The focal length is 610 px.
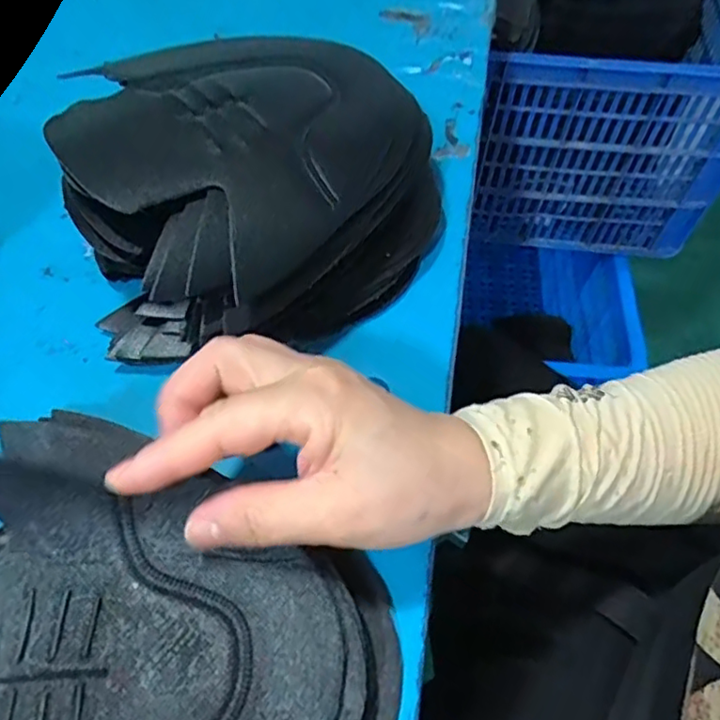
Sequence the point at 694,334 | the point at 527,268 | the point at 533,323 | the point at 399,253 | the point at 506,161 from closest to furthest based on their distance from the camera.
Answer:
the point at 399,253
the point at 506,161
the point at 533,323
the point at 527,268
the point at 694,334

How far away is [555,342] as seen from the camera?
1103 mm

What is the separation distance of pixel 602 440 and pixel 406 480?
0.09 m

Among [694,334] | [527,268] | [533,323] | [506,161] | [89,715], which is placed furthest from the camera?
[694,334]

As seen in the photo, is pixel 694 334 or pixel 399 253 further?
pixel 694 334

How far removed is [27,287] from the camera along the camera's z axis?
0.36 m

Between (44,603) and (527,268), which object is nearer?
(44,603)

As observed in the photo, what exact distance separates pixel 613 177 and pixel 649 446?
2.246 ft

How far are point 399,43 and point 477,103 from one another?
108 millimetres

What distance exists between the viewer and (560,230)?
932 millimetres

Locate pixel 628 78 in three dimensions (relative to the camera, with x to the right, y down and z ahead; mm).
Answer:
(304, -319, 695)

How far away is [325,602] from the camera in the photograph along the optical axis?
24.2 cm

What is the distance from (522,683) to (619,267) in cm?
74.3

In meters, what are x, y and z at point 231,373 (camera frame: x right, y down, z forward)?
(-0.050, 0.005, 0.238)

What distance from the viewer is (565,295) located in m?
1.17

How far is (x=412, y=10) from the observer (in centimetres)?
53.6

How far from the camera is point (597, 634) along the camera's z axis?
13.00 inches

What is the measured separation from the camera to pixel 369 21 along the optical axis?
53.4 cm

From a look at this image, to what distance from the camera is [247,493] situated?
229 mm

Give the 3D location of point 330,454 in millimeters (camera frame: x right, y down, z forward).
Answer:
(-11, 34, 221)

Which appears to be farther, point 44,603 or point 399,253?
point 399,253

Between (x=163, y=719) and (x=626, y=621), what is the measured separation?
0.24m

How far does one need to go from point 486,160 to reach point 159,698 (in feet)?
2.52
